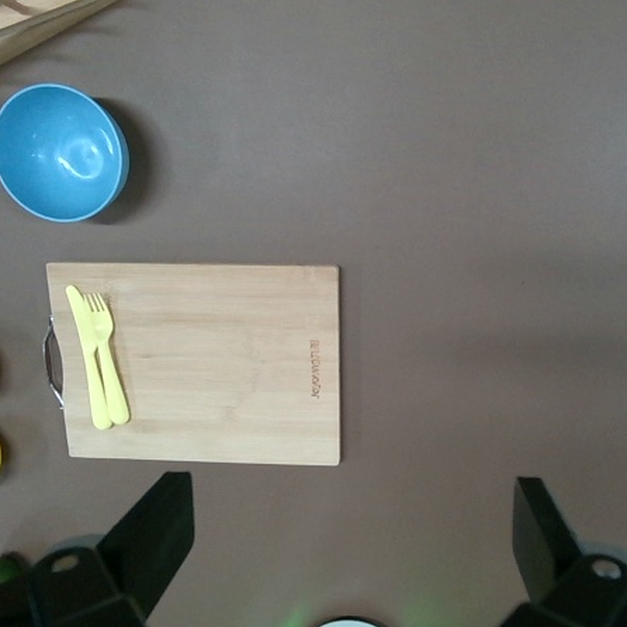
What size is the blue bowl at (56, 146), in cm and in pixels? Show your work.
Real size ≈ 12.9 cm
Edges: (13, 197), (102, 108)
Size in the image = √((102 − 13)² + (197 − 108)²) = 126 px
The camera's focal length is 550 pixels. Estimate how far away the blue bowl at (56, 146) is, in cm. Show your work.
Depth = focal length × real size / size in the image = 550 × 12.9 / 126 = 56.3 cm
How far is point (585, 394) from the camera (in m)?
0.631
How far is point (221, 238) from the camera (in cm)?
60.6
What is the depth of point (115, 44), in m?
0.568
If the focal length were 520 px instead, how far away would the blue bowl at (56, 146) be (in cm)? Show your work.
Depth = focal length × real size / size in the image = 520 × 12.9 / 126 = 53.2 cm
